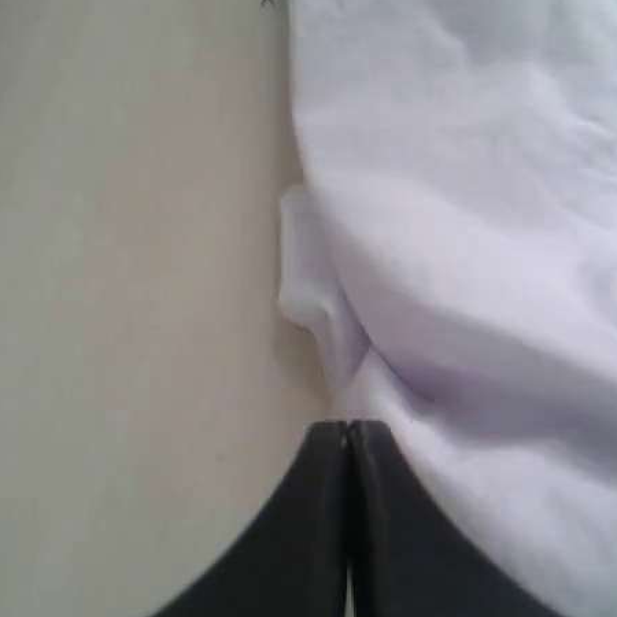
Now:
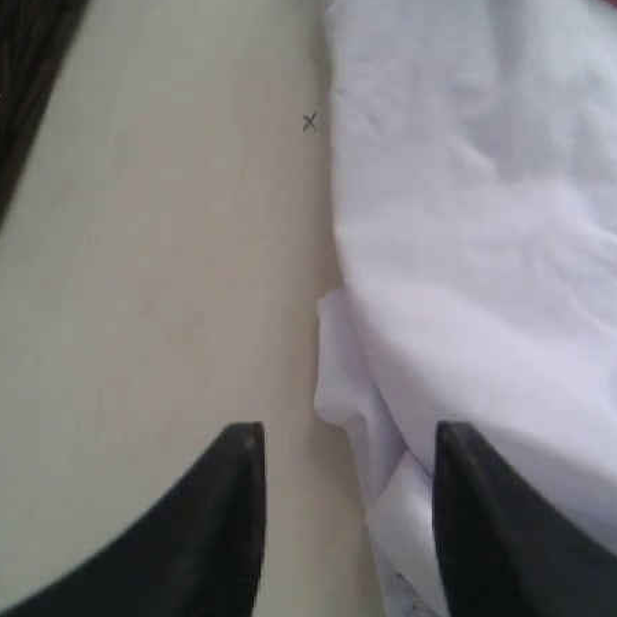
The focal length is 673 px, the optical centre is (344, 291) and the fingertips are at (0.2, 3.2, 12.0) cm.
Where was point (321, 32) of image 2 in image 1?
out of view
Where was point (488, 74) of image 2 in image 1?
out of view
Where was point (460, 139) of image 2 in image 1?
[428, 18]
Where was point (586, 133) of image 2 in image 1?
[561, 12]
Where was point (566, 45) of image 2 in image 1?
out of view
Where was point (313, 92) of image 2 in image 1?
out of view
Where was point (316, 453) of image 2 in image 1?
[281, 347]
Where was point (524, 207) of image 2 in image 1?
[494, 93]
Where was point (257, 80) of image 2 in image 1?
out of view
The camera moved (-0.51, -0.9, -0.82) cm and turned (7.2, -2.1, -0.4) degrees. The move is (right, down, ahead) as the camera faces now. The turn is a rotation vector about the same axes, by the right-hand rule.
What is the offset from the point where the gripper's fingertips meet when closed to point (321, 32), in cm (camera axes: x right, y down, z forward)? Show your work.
In image 1: out of view, so can't triangulate
Estimated depth ≈ 32.4 cm
Right of the camera = (x − centre x) × depth ÷ focal length = (321 − 344) × 32.4 ÷ 673 = -1.1 cm
Down from the camera = (y − centre y) × depth ÷ focal length = (32 − 291) × 32.4 ÷ 673 = -12.5 cm
Offset = (right, down, depth) − fingertips = (-1.1, -12.5, 32.4) − (0.2, 3.2, 12.0) = (-1.3, -15.7, 20.4) cm
Between the fingers? no
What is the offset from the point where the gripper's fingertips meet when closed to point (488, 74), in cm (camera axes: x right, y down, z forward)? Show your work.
In image 1: out of view, so can't triangulate
Estimated depth ≈ 29.3 cm
Right of the camera = (x − centre x) × depth ÷ focal length = (488 − 344) × 29.3 ÷ 673 = 6.3 cm
Down from the camera = (y − centre y) × depth ÷ focal length = (74 − 291) × 29.3 ÷ 673 = -9.4 cm
Offset = (right, down, depth) − fingertips = (6.3, -9.4, 29.3) − (0.2, 3.2, 12.0) = (6.1, -12.6, 17.3) cm
Between the fingers? no
